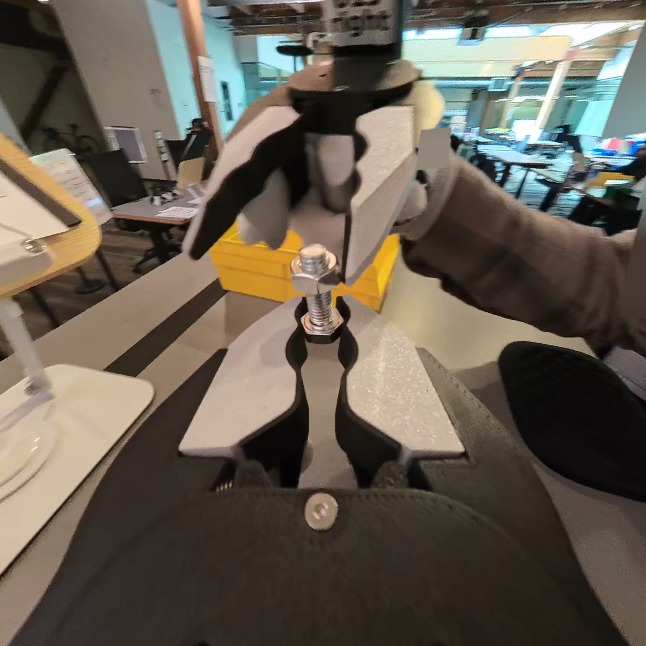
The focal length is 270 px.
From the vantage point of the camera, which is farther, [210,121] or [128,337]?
[210,121]

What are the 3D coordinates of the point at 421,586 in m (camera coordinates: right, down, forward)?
(0.015, 0.040, 0.041)

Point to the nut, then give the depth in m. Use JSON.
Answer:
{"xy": [314, 278], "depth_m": 0.089}

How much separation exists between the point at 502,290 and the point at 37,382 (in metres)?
0.478

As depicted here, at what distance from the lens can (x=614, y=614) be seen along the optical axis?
7.03 inches

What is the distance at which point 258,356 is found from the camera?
9.0 centimetres

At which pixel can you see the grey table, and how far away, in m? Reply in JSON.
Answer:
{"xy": [181, 314], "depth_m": 0.435}

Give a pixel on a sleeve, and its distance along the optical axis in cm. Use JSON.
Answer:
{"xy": [517, 265], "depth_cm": 24.4}

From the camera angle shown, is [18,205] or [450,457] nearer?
[450,457]

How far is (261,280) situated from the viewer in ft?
1.454

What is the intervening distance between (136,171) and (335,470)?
3.532 meters

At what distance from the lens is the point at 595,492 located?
23.7cm

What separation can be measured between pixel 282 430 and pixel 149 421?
1.34 inches

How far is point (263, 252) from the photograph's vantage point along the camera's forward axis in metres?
0.403

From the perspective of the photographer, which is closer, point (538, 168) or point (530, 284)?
point (530, 284)

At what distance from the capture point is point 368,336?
9.8 cm

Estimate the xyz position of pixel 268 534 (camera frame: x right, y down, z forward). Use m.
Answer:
(-0.009, 0.036, 0.046)

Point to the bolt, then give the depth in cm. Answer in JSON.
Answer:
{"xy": [317, 307], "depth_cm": 10.2}

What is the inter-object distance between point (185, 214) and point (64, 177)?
0.952 metres

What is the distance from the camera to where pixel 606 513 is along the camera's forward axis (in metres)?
0.224

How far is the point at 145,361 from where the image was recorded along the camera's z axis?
0.352 meters
